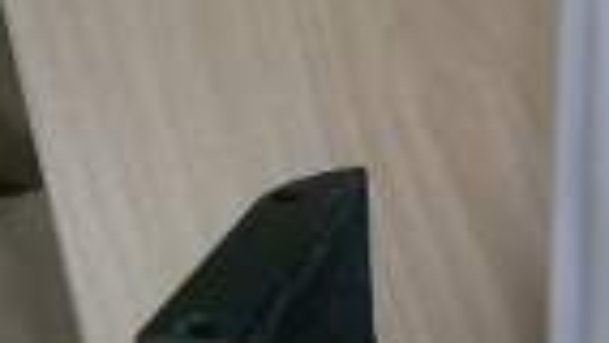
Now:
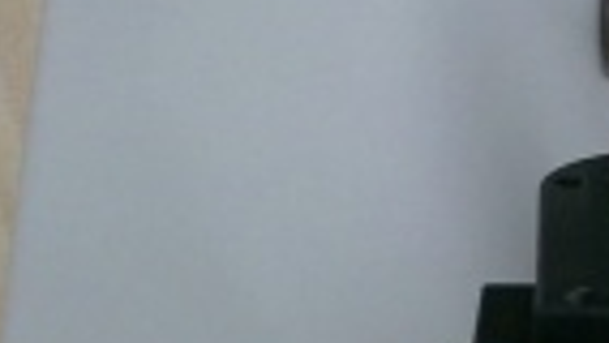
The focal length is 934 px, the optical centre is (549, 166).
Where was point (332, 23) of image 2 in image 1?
out of view
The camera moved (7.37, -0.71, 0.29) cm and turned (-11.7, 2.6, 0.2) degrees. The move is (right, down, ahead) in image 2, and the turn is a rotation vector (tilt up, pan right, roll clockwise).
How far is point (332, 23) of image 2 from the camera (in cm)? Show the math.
In image 1: out of view, so can't triangulate
Depth by eye ≈ 13.5 cm
